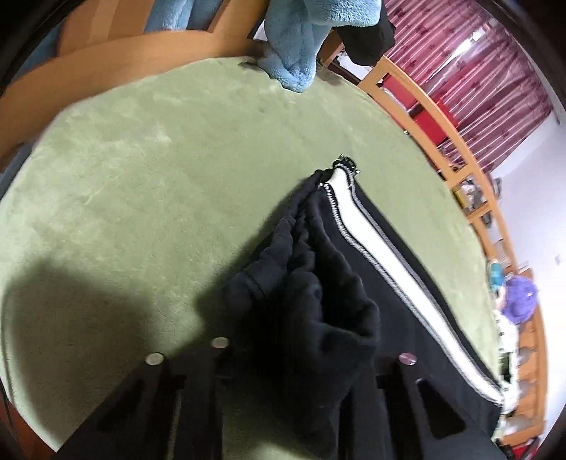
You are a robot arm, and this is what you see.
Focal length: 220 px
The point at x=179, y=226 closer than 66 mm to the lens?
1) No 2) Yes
1
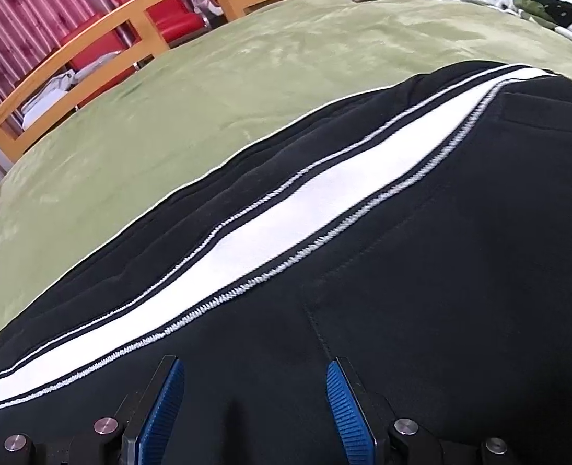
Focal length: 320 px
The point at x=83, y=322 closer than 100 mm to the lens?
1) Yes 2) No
2
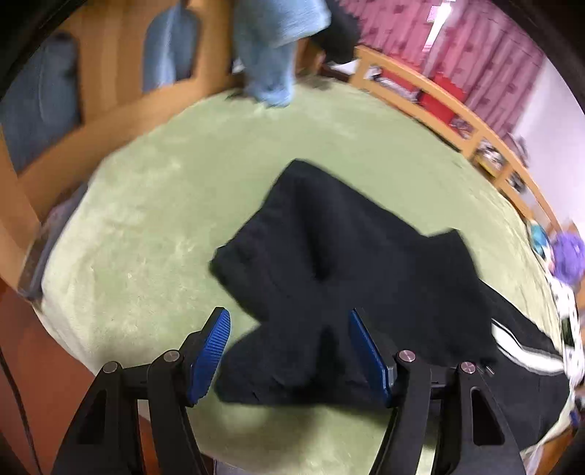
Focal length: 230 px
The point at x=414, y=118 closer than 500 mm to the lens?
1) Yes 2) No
2
